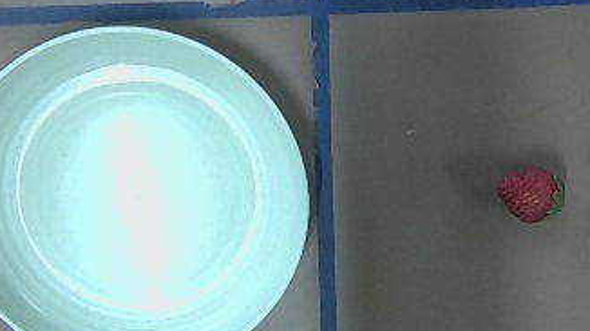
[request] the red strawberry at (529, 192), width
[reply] approximately 3.2 cm
